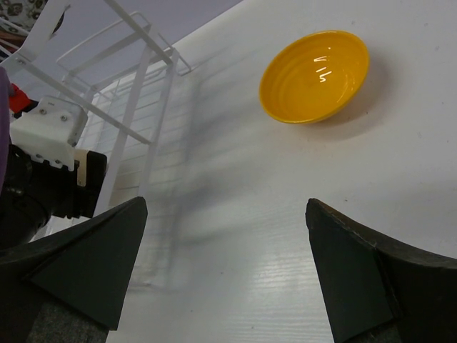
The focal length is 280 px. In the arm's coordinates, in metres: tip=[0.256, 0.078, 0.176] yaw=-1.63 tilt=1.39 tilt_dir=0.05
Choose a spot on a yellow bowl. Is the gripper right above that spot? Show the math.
Yellow bowl: pixel (315, 76)
Going straight down, the gripper lands at: (324, 257)
Gap right in the picture ≈ 0.026 m (measured parallel to the ground, though from here the point appears left of the landing spot)
Gap up in the picture ≈ 0.218 m
Picture right, in the arm's axes = (cos(yaw), sin(yaw)) = (cos(-1.63), sin(-1.63)) = (-0.059, -0.998)
Picture up, in the arm's axes = (-sin(yaw), cos(yaw)) = (0.998, -0.059)
Move = gap right * picture right + gap up * picture up = 0.026 * (-0.059, -0.998) + 0.218 * (0.998, -0.059) = (0.216, -0.039) m
Goal = tip + move = (0.256, 0.078) + (0.216, -0.039) = (0.472, 0.039) m
Length of the move = sqrt(0.216^2 + (-0.039)^2) = 0.219 m
Lined up (within 0.02 m)? 0.219 >= 0.02, so no
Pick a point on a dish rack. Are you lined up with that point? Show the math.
Dish rack: pixel (118, 126)
Going straight down, the gripper lands at: (324, 257)
Gap right in the picture ≈ -0.213 m
Gap up in the picture ≈ 0.169 m
Picture right, in the arm's axes = (cos(yaw), sin(yaw)) = (cos(-1.63), sin(-1.63)) = (-0.059, -0.998)
Picture up, in the arm's axes = (-sin(yaw), cos(yaw)) = (0.998, -0.059)
Move = gap right * picture right + gap up * picture up = -0.213 * (-0.059, -0.998) + 0.169 * (0.998, -0.059) = (0.181, 0.203) m
Goal = tip + move = (0.256, 0.078) + (0.181, 0.203) = (0.437, 0.281) m
Length of the move = sqrt(0.181^2 + 0.203^2) = 0.272 m
Lined up (within 0.02 m)? 0.272 >= 0.02, so no
